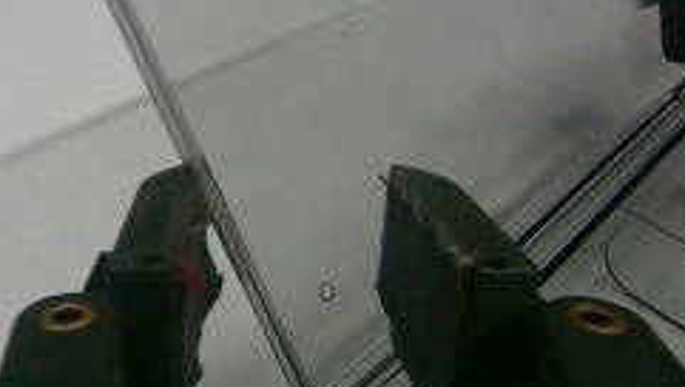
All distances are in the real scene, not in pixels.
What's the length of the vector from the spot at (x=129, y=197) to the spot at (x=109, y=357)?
~13.6 cm
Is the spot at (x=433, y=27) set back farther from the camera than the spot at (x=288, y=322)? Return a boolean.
true
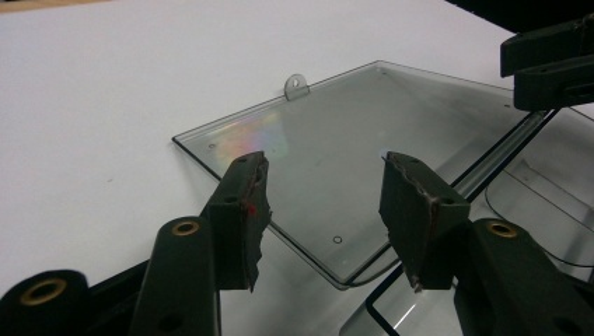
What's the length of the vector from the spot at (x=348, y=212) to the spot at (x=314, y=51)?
~16.5 cm
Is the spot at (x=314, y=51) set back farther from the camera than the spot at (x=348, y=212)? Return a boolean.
true
